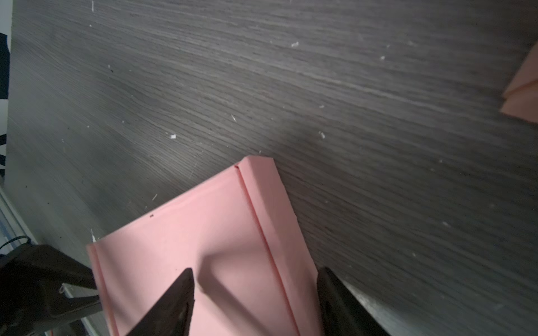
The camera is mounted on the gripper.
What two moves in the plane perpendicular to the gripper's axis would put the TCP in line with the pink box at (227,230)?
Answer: left 0.5 inches / up 0.8 inches
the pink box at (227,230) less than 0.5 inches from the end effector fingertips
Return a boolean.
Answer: false
